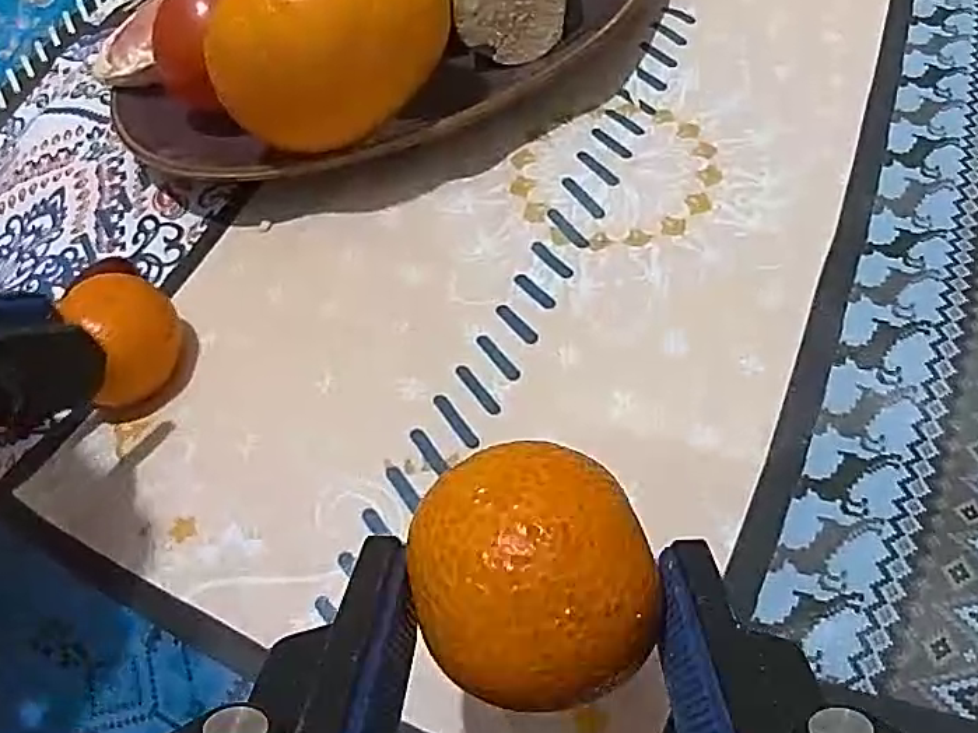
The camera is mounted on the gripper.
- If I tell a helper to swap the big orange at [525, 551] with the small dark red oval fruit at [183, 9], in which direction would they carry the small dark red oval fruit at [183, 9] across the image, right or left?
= right
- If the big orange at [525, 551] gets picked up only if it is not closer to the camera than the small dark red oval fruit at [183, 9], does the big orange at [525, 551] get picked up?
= no
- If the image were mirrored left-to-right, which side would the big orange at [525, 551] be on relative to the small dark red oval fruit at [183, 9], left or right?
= left
